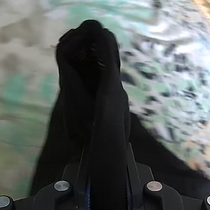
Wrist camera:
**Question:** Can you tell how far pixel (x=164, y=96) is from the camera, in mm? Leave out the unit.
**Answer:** 472

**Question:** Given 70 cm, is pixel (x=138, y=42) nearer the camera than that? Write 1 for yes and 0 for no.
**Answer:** 1

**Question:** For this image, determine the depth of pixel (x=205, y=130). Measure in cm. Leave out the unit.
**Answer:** 52.1

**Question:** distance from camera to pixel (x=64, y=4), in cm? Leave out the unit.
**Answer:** 39.9

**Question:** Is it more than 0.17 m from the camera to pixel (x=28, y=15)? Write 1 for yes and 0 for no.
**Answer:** 1

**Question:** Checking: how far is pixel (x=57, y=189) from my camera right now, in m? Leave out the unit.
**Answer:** 0.077

